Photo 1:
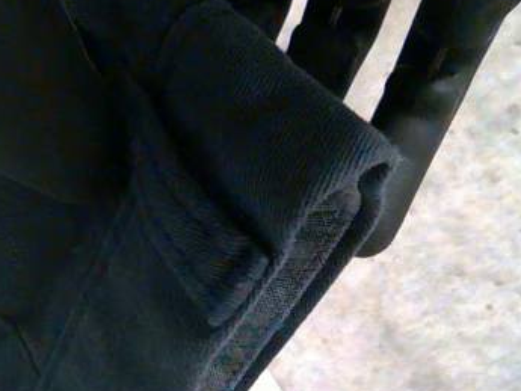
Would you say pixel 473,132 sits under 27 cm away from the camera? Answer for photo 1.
No
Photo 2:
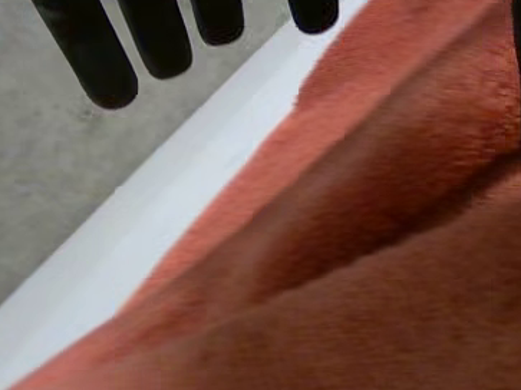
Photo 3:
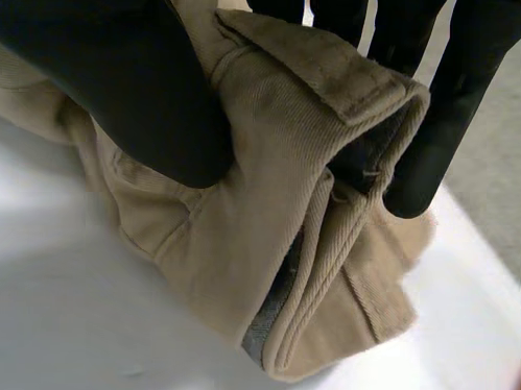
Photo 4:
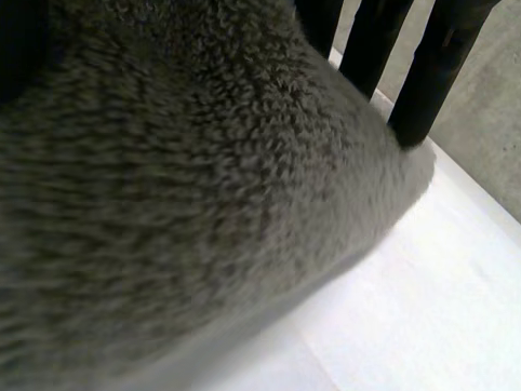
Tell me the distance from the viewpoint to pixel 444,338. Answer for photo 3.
28.4 cm
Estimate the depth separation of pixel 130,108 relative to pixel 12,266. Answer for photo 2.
10.1 cm
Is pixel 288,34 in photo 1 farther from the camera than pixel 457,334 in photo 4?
Yes
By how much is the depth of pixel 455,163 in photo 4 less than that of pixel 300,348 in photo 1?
15.9 cm
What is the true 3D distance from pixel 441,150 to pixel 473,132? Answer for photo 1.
3.6 cm
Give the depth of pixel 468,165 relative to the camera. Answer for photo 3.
56.7 cm
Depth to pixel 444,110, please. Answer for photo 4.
61.3 cm
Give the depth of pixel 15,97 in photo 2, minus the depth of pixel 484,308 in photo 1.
-12.7 cm
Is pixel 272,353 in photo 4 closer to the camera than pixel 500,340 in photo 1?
Yes
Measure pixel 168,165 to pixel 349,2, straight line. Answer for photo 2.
25.1 cm
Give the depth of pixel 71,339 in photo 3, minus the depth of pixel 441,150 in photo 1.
-56.0 cm
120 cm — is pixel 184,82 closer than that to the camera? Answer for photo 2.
Yes
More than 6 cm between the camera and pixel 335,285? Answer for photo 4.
Yes
